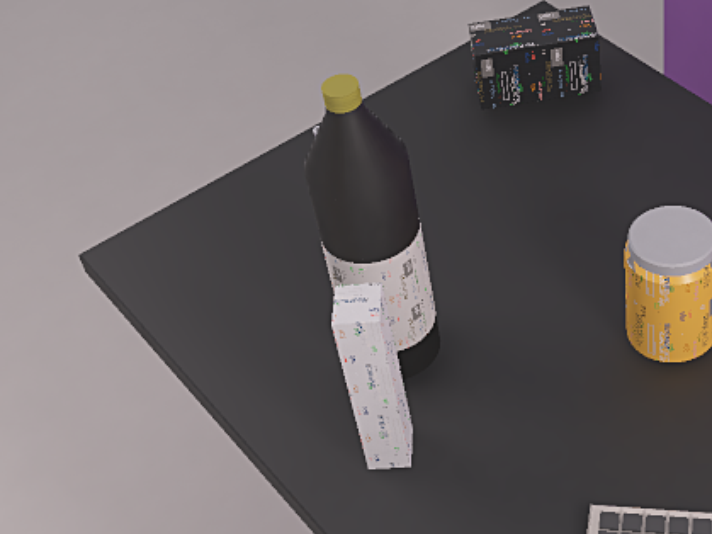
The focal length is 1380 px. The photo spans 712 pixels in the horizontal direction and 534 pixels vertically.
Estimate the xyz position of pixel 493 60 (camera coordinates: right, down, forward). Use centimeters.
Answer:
(15.1, -22.6, 150.4)

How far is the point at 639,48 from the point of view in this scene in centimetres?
263.6

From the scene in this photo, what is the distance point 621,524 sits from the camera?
1.116 metres

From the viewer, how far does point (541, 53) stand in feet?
4.926

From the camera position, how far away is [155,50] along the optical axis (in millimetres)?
2875

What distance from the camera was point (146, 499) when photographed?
2053 millimetres

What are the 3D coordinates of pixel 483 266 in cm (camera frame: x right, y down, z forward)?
(12.8, -0.1, 137.5)

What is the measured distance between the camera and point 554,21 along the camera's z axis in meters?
1.520

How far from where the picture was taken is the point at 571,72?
1.521 metres

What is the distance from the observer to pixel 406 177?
1149 millimetres

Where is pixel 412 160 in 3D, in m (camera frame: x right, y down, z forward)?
(0.062, -0.116, 1.507)

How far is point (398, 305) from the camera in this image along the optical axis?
122.0 cm
